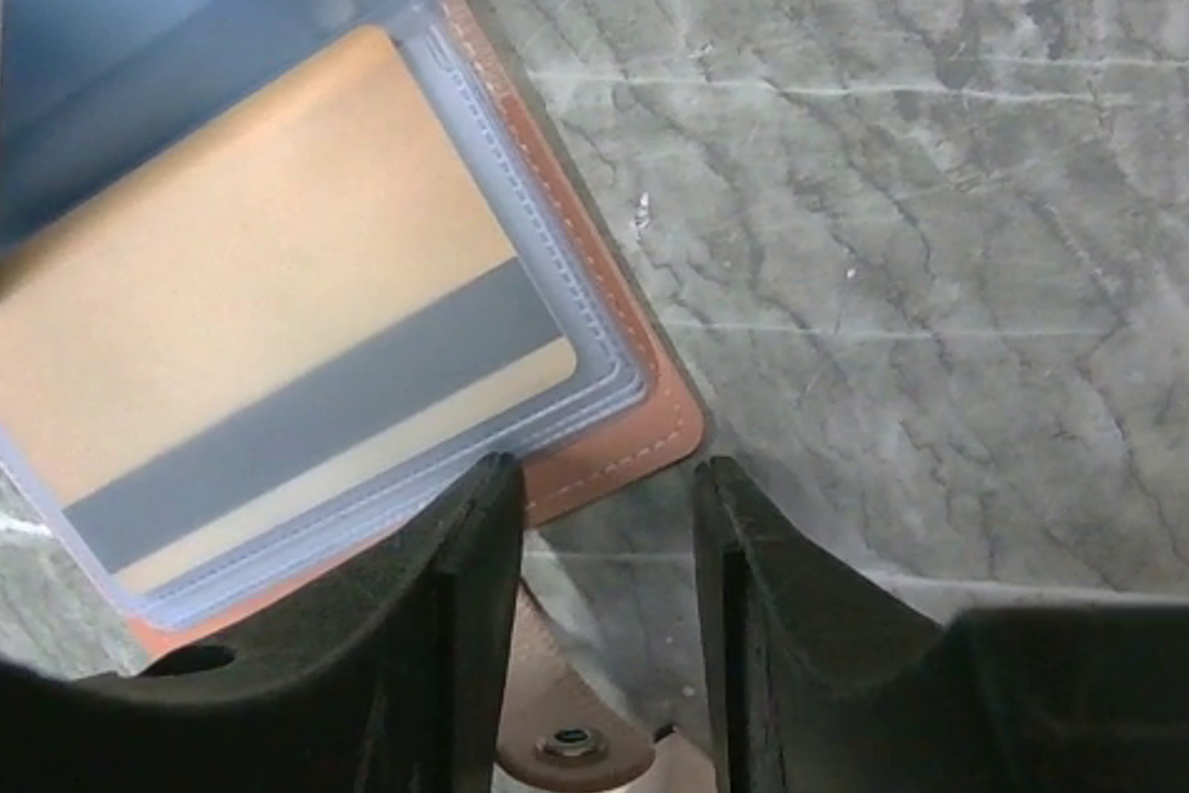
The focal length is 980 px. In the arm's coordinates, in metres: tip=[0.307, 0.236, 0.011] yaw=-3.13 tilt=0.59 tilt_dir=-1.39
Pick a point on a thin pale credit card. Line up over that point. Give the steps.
Thin pale credit card: at (295, 302)
Where the gripper would land: (624, 460)
Error right in the picture: about -0.047 m
Error up in the picture: about 0.026 m
Picture right, in the arm's axes = (cos(yaw), sin(yaw)) = (cos(-3.13), sin(-3.13)) = (-1.000, -0.012)
Picture up, in the arm's axes = (-sin(yaw), cos(yaw)) = (0.012, -1.000)
Move = error right * picture right + error up * picture up = -0.047 * (-1.000, -0.012) + 0.026 * (0.012, -1.000) = (0.047, -0.025) m
Goal = tip + move = (0.307, 0.236) + (0.047, -0.025) = (0.354, 0.211) m
Distance to move = sqrt(0.047^2 + (-0.025)^2) = 0.053 m
Lined up already (within 0.02 m)? 0.053 >= 0.02, so no
